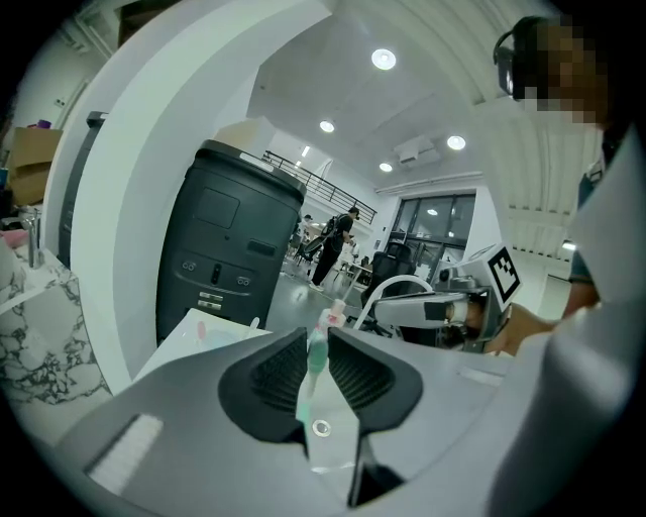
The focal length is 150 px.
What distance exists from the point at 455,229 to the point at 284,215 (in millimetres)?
5807

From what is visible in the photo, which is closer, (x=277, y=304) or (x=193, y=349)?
(x=193, y=349)

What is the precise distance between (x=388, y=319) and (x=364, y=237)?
7.077m

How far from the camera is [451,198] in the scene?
430.8 centimetres

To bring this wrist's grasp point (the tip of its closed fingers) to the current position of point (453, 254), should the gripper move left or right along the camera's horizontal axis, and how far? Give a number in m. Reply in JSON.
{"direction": "right", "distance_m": 4.283}

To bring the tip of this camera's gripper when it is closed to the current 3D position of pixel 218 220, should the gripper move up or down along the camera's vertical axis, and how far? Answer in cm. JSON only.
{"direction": "up", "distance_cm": 19.0}

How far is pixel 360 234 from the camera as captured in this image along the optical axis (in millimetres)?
6804

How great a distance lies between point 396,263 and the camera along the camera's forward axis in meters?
1.482

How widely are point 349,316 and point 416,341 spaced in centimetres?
197.8

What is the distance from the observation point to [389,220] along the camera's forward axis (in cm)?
633.6

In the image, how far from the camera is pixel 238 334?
36.1 centimetres

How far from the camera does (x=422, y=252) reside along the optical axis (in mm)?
4923

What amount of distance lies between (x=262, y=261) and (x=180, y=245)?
13.53 inches

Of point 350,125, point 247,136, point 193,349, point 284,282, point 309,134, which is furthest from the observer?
point 309,134

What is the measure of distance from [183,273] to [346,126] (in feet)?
20.109

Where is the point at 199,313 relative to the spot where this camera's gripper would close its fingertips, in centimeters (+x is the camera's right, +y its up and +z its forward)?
(-35.2, -11.2, 24.6)

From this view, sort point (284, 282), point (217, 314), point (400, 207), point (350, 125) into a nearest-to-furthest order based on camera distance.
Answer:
point (217, 314)
point (284, 282)
point (350, 125)
point (400, 207)

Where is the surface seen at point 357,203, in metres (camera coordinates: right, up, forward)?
(1.765, 2.414, 6.634)

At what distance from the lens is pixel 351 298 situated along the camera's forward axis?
3.017 m

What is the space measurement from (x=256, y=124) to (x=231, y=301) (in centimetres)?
181.5

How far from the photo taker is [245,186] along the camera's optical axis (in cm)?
53.1

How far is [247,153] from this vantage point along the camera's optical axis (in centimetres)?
45.1

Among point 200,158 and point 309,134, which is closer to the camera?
point 200,158

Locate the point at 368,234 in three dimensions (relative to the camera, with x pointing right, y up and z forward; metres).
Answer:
(2.336, 1.009, 6.916)

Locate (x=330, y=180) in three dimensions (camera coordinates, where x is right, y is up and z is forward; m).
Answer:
(0.479, 3.193, 5.989)

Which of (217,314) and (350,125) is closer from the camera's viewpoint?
(217,314)

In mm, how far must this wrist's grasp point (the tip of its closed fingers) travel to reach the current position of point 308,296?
2430
